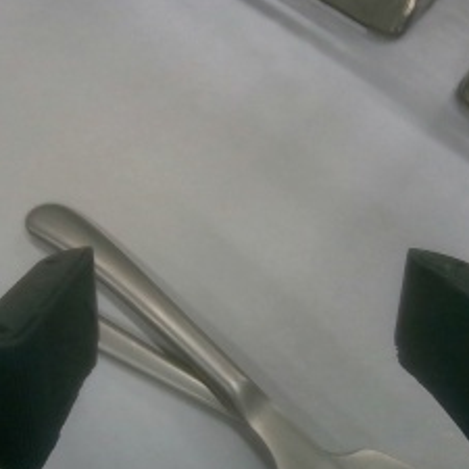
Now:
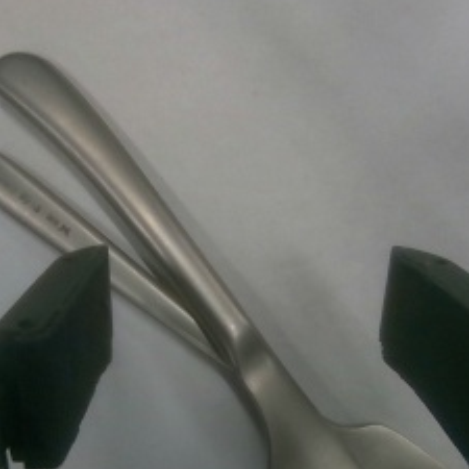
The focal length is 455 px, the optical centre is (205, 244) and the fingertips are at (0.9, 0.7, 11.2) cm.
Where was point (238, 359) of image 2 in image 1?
[243, 409]
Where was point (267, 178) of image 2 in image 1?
[244, 267]
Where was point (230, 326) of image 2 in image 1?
[232, 383]
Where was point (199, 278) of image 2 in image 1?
[202, 349]
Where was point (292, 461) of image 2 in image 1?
out of view
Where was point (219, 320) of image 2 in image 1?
[223, 380]
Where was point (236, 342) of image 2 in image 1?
[239, 395]
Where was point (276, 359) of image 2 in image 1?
[273, 404]
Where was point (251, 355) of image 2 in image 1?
[252, 403]
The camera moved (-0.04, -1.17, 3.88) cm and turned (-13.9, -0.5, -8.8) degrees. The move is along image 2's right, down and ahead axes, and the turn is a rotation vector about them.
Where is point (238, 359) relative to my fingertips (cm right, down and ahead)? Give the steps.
Match in image 1: (243, 409)
Lens distortion: small
Without the rotation = (243, 409) rotated by (13.9, 0.5, 8.8) degrees = (229, 296)
Parallax in y = 296 - 359 = -63 px
Pixels from centre = 296 - 244 = 52 px
Depth = (focal length × move down - pixels from centre × move ahead) / parallax = (455 × (-1.17) - 52 × 3.88) / (-63) = (-532.35 - 201.76) / (-63) = -734.11 / (-63) = 11.7 cm
Right of the camera = (x - centre x) × depth / focal length = (238 - 205) × 11.7 / 455 = 0.8 cm
Down from the camera = (y - centre y) × depth / focal length = (359 - 244) × 11.7 / 455 = 3.0 cm
From the fingertips = (right, down, depth) - fingertips = (0.8, 3.0, 11.7) - (0.9, 0.7, 11.2) = (-0.1, 2.3, 0.5) cm
If I closed now, would that point be between the fingertips? no
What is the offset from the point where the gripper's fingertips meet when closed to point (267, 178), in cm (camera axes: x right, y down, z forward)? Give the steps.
Match in image 1: (244, 267)
Lens distortion: small, but the shift is too small to rely on once the turn is undone
Depth by eye ≈ 13.5 cm
Right of the camera = (x - centre x) × depth / focal length = (267 - 205) × 13.5 / 455 = 1.8 cm
Down from the camera = (y - centre y) × depth / focal length = (178 - 244) × 13.5 / 455 = -2.0 cm
From the fingertips = (right, down, depth) - fingertips = (1.8, -2.0, 13.5) - (0.9, 0.7, 11.2) = (0.9, -2.7, 2.3) cm
If I closed now, would that point be between the fingertips? no
